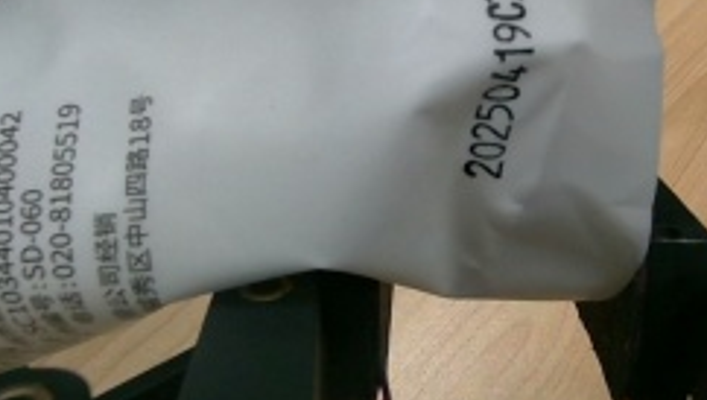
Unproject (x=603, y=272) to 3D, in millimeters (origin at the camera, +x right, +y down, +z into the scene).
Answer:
(28, 8, 70)

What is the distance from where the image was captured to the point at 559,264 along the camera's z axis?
0.069 m

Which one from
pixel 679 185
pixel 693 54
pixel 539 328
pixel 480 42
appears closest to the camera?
pixel 480 42

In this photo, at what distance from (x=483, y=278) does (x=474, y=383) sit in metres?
0.127

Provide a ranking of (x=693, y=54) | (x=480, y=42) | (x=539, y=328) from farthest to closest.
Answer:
1. (x=693, y=54)
2. (x=539, y=328)
3. (x=480, y=42)

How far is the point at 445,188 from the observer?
0.064 metres

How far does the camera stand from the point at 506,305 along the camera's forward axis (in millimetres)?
206

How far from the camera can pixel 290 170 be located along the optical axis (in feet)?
0.212

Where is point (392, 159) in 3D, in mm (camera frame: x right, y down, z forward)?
(4, -4, 62)

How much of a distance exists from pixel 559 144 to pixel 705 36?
0.312 metres

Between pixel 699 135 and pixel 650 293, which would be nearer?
pixel 650 293

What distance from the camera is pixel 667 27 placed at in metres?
0.324

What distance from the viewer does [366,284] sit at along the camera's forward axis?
75 mm

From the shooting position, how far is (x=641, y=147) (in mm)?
64

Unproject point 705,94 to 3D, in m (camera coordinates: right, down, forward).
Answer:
(0.164, -0.049, 0.278)

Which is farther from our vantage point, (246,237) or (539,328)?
(539,328)

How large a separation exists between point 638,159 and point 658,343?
23 mm

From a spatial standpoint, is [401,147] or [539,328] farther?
[539,328]

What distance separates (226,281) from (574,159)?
39mm

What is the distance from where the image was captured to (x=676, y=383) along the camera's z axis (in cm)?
7.5

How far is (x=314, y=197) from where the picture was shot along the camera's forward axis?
0.065 meters
